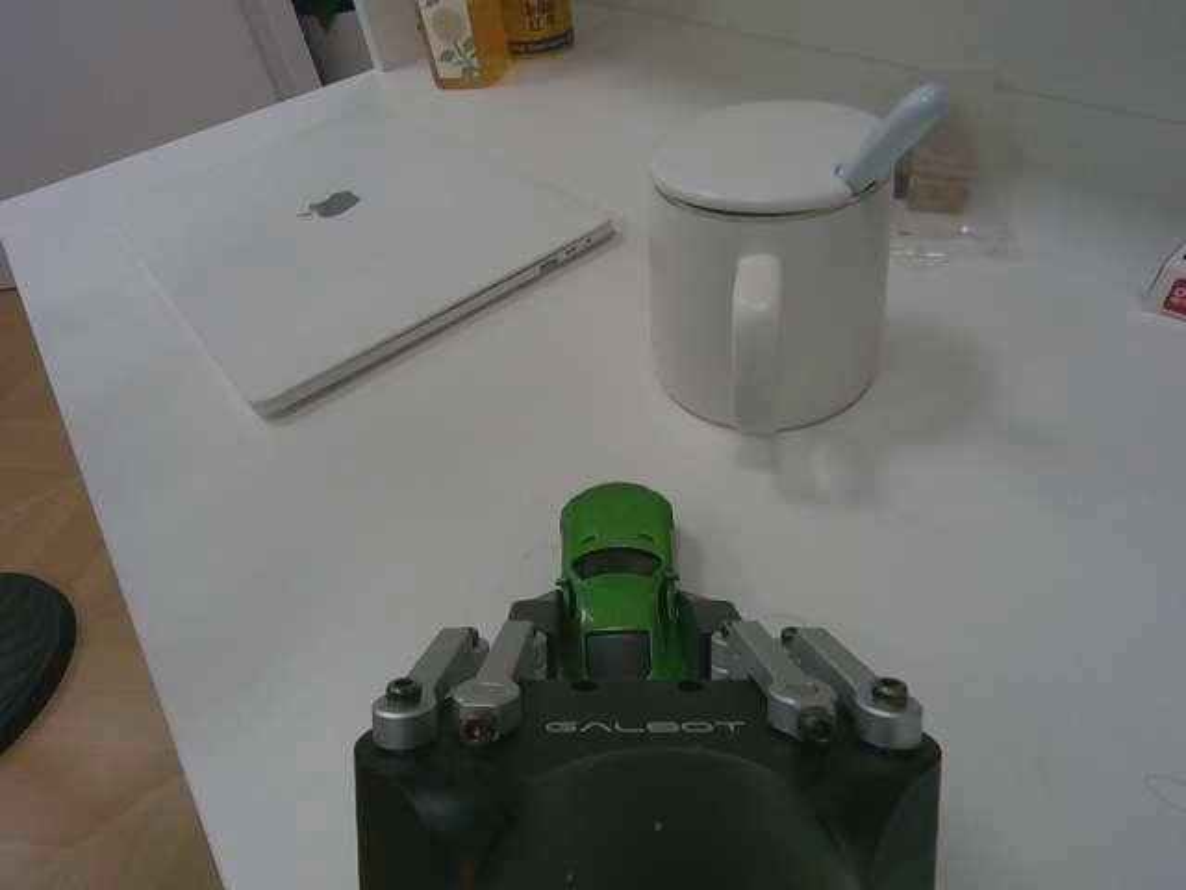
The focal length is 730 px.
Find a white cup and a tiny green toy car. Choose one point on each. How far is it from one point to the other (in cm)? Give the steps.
White cup: at (768, 254), depth ≈ 22.8 cm
Tiny green toy car: at (619, 575), depth ≈ 20.7 cm
Gap in the image plane ≈ 10.8 cm
Depth gap = 22.8 - 20.7 = 2.1 cm
Total distance = sqrt(gap in the image plane^2 + depth gap^2) = sqrt(10.8^2 + 2.1^2) = 11.0 cm
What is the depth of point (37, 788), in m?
1.04
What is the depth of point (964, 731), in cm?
19.5
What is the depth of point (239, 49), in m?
1.90
